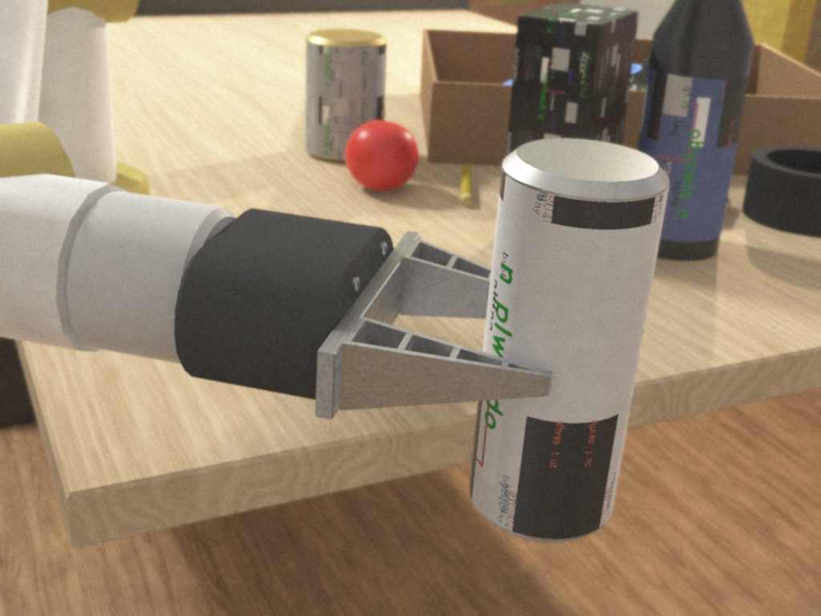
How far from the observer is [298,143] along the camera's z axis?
1.016 meters

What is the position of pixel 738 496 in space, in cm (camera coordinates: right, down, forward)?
(54.4, 31.4, 174.8)

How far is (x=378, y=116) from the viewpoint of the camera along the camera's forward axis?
3.144ft

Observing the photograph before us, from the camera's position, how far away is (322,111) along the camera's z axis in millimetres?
943

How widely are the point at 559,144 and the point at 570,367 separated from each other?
0.242 feet

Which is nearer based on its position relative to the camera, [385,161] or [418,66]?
[385,161]

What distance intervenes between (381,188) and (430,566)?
82.1 cm

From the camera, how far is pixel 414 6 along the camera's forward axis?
6.106ft

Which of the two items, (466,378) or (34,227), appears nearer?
(466,378)

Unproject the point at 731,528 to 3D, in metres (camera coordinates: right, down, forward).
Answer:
(0.508, 0.348, 1.665)

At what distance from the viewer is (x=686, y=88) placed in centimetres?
72.2

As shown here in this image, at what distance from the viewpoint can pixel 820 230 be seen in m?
0.830

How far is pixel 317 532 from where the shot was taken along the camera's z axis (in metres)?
1.605

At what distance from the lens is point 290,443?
1.681ft

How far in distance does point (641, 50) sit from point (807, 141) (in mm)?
311

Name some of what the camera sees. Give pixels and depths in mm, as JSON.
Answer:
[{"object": "can", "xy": [341, 88], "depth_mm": 930}]

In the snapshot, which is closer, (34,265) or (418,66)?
(34,265)

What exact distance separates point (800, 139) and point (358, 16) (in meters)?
0.978
